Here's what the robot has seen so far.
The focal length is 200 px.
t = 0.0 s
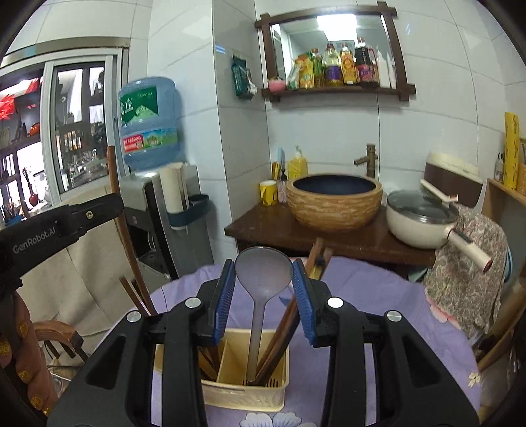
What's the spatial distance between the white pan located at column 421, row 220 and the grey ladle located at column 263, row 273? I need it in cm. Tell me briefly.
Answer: Best guess: 55 cm.
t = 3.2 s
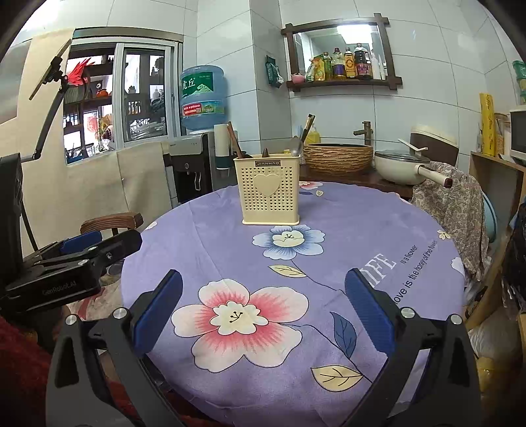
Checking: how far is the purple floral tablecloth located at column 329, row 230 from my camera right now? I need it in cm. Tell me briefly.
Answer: 41 cm or so.
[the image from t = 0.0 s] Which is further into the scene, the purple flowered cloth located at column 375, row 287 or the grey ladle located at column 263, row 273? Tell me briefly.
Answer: The more distant is the purple flowered cloth.
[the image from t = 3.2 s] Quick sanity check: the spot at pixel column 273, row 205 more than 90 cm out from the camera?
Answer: No.
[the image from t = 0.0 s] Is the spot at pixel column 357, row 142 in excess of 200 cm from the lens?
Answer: No.
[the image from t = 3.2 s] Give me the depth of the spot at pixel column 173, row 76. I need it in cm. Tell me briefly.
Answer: Approximately 102 cm.
